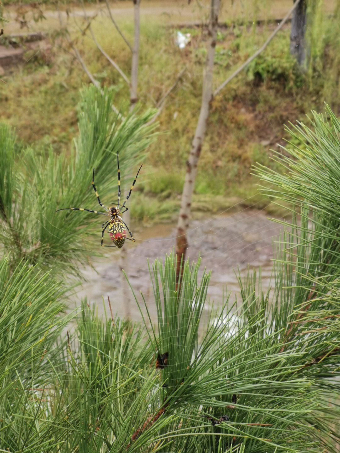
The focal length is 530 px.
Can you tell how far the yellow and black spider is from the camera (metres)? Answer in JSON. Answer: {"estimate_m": 0.398}
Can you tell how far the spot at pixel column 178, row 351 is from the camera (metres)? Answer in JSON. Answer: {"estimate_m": 0.382}
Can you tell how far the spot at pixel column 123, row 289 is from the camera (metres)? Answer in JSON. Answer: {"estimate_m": 0.486}
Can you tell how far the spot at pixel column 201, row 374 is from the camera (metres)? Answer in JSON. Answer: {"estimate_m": 0.380}
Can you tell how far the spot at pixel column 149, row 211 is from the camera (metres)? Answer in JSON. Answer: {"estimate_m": 0.472}
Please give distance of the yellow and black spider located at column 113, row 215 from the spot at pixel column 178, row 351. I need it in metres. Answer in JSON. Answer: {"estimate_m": 0.110}
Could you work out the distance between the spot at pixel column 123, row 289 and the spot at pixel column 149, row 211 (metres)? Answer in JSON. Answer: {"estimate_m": 0.076}
